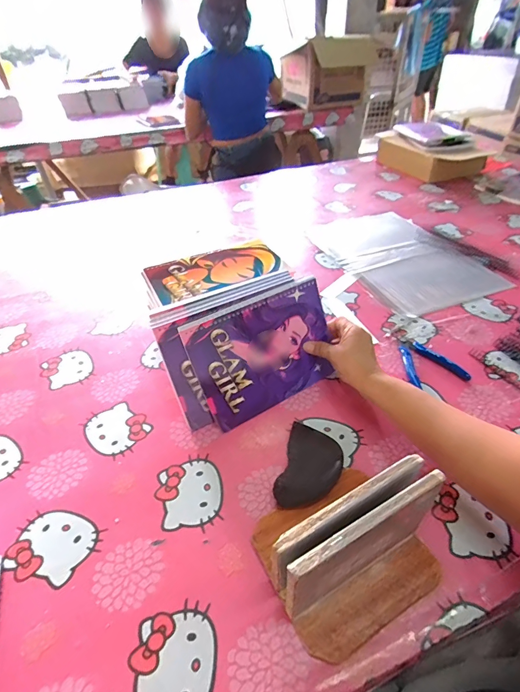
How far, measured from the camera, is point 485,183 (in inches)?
43.10

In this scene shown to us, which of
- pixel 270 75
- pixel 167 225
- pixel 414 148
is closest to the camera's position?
pixel 167 225

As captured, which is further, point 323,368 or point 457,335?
point 457,335

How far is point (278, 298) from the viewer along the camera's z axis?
49.7 cm

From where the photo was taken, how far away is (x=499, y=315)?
0.639m

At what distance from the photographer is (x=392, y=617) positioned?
329 millimetres

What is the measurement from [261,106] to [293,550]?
6.105 feet

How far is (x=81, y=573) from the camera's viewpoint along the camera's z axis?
1.217 feet

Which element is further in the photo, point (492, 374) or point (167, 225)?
point (167, 225)

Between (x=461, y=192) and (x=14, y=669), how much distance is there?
4.181ft

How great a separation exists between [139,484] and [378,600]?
278 millimetres

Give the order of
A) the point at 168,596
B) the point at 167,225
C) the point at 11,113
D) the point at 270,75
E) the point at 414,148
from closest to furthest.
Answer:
the point at 168,596 → the point at 167,225 → the point at 414,148 → the point at 270,75 → the point at 11,113

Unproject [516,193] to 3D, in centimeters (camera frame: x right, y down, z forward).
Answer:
(70.4, -41.8, 101.9)

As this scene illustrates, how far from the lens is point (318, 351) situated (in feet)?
1.705

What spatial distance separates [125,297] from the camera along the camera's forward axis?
72.4 cm

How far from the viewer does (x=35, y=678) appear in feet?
1.027

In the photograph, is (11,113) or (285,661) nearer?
(285,661)

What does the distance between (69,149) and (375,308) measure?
1.755 meters

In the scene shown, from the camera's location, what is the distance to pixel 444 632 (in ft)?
1.061

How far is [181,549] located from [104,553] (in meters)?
0.079

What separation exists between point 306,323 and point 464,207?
0.726m

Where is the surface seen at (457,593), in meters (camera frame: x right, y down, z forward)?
(0.183, 0.231, 0.343)

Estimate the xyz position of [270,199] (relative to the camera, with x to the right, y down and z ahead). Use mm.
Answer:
(35, -508, 1292)
